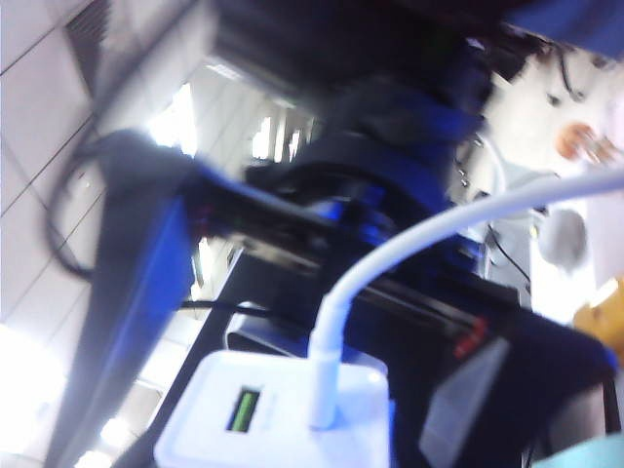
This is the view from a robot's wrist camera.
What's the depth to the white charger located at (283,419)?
91mm.
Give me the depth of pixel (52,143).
2042mm.
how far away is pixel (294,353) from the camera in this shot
204mm.
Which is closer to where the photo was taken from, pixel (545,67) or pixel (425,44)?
Pixel (425,44).
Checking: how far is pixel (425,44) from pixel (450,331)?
102mm.
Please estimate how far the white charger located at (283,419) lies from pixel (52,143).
2348mm.
